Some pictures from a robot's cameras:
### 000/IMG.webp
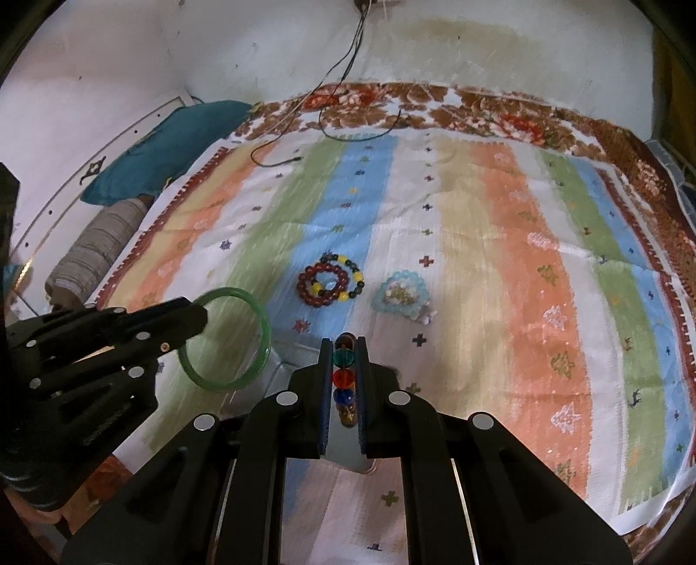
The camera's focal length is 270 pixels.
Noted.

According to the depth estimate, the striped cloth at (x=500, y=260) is 13.0 inches from the camera.
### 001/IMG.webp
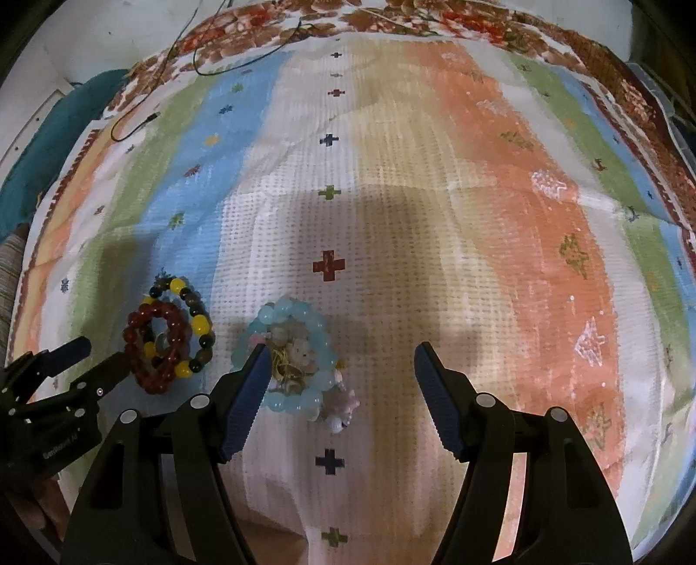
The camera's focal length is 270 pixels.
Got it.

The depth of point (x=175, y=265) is 7.1 inches.
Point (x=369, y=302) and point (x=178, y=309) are 5.3 inches apart.
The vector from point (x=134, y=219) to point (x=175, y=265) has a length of 4.1 inches.
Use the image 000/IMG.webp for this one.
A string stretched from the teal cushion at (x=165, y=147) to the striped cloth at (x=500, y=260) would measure 37.7 inches.
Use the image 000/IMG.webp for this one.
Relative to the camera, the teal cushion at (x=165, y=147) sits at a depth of 25.1 inches.
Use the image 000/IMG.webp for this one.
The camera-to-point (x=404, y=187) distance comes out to 18.4 inches.
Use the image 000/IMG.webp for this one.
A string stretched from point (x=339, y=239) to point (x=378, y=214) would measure 3.2 inches.
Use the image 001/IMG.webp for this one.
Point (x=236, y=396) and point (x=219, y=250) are 5.1 inches apart.
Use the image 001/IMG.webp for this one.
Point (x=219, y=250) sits 7.0 inches from the camera.
